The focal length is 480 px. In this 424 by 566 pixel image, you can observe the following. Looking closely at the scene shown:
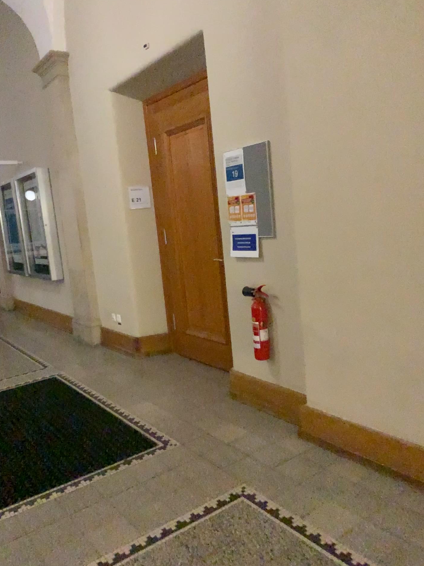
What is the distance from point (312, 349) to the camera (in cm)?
278

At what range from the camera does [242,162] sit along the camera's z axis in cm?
320

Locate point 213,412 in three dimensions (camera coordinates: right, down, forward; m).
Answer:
(0.01, 0.93, 3.44)

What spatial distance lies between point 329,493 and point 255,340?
1.22 meters

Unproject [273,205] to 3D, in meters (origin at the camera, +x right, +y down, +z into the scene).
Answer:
(0.40, -0.50, 3.07)

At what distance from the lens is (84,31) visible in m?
4.82

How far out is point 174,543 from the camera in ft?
6.86

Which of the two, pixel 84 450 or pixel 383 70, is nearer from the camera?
pixel 383 70

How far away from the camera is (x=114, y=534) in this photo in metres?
2.18

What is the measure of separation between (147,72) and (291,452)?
324cm

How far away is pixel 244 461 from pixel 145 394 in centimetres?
139

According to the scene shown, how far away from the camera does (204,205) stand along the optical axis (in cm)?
418

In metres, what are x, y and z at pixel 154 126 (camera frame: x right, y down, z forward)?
(-0.57, -1.55, 4.73)

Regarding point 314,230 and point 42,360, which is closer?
point 314,230

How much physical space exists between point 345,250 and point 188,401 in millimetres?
1833

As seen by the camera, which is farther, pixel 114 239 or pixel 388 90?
pixel 114 239

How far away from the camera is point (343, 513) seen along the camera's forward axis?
7.20 ft

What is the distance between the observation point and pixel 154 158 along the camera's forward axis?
15.7 ft

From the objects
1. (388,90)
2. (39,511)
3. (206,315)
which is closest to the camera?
(388,90)

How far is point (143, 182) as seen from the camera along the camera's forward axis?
4.81 metres

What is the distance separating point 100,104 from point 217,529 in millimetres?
4026

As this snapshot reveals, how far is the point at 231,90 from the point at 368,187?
1.36 meters

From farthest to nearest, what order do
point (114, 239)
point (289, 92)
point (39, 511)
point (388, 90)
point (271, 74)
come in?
point (114, 239)
point (271, 74)
point (289, 92)
point (39, 511)
point (388, 90)
